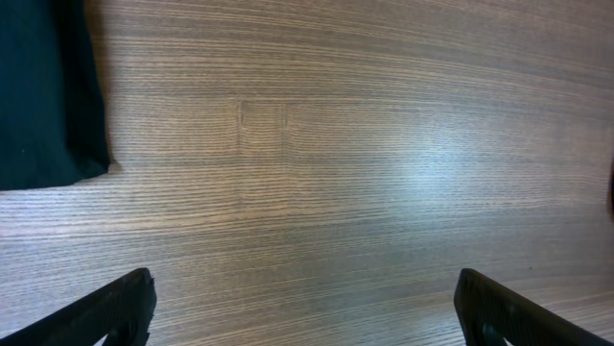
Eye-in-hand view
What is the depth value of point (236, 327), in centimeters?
About 24.9cm from the camera.
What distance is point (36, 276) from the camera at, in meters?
The camera is 0.204m from point (36, 276).
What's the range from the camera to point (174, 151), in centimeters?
About 22.9cm from the camera.
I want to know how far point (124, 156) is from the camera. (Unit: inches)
Roughly 8.6in.
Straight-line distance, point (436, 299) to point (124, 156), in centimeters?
Approximately 31.2cm.
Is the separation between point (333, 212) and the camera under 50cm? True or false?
true
